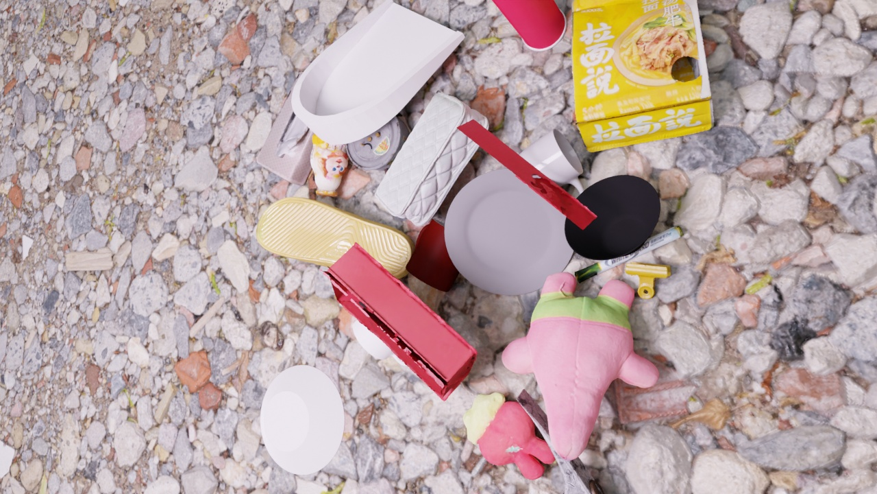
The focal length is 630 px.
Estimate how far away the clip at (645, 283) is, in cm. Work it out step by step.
Edges: (624, 271), (671, 271)
Real span ≈ 5.9 cm
Span in pixels = 671 - 624 = 47 px
Depth = focal length · real span / span in pixels = 630 · 5.9 / 47 = 79.1 cm
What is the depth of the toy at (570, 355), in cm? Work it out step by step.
Edges: (560, 273), (574, 458)
Real span ≈ 22.7 cm
Span in pixels = √((574 - 560)² + (458 - 273)²) = 186 px
Depth = focal length · real span / span in pixels = 630 · 22.7 / 186 = 76.9 cm
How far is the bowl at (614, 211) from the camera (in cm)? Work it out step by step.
Edges: (566, 219), (659, 218)
Real span ≈ 11.9 cm
Span in pixels = √((659 - 566)² + (219 - 218)²) = 93 px
Depth = focal length · real span / span in pixels = 630 · 11.9 / 93 = 80.6 cm
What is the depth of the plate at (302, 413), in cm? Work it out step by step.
Edges: (302, 364), (301, 475)
Real span ≈ 17.8 cm
Span in pixels = √((302 - 301)² + (475 - 364)²) = 111 px
Depth = focal length · real span / span in pixels = 630 · 17.8 / 111 = 101.0 cm
